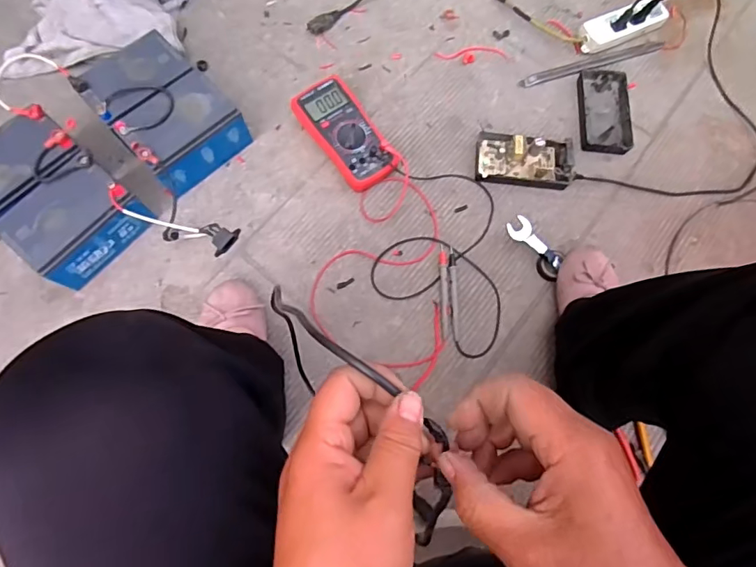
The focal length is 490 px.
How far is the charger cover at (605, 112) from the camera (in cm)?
84.2
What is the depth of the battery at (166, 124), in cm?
75.9
